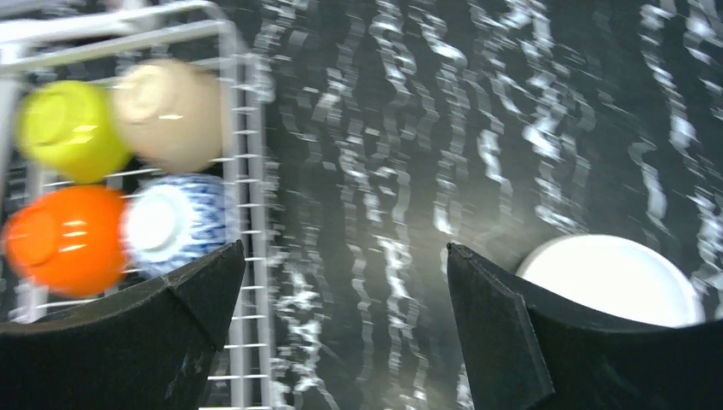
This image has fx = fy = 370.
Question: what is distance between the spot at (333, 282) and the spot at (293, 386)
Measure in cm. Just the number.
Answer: 11.0

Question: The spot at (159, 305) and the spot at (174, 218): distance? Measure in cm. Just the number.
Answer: 24.8

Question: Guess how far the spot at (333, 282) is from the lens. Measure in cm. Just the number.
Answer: 38.0

